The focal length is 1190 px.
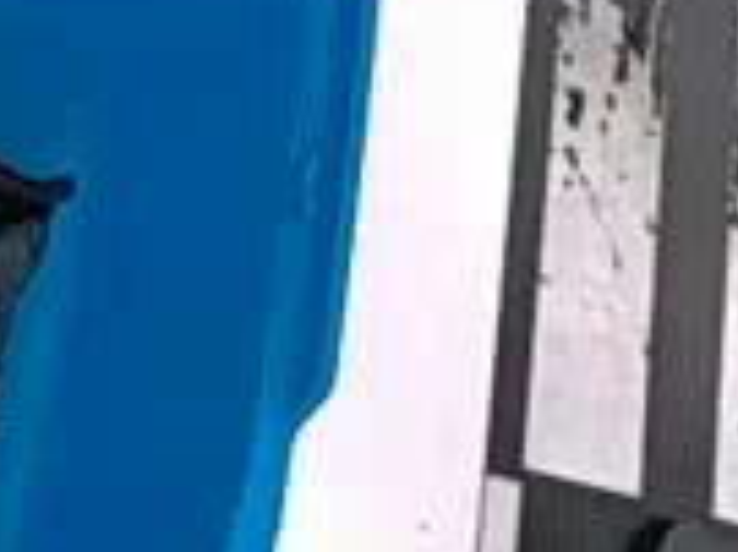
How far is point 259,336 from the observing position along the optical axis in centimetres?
26.4

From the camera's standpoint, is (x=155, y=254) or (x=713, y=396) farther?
(x=713, y=396)

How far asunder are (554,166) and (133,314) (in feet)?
5.914

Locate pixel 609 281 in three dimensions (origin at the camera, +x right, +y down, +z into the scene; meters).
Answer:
(0.424, 0.013, 2.160)

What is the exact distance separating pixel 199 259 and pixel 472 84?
0.679 feet

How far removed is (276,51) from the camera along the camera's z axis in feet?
0.921

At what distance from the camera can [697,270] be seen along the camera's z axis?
2.456m

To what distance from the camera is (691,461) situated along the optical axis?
7.843 ft

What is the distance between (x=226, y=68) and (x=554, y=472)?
69.28 inches

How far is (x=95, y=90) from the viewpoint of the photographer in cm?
29.6

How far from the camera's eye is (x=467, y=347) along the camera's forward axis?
442 millimetres

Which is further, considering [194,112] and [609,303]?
[609,303]

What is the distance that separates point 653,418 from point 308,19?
2.092 metres

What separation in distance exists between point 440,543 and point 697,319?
2.120m

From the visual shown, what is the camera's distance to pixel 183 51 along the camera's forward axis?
28.9 centimetres

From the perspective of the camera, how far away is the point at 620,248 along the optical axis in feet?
7.232

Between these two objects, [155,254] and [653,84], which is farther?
[653,84]

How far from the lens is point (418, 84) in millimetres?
427

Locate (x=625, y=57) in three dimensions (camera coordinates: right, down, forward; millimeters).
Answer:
(469, -401, 2264)

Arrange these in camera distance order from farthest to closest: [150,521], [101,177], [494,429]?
[494,429]
[101,177]
[150,521]

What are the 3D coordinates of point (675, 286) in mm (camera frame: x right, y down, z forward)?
(593, 25, 2375)

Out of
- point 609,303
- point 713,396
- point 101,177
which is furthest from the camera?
point 713,396

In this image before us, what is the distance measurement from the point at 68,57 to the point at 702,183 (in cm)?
234.5
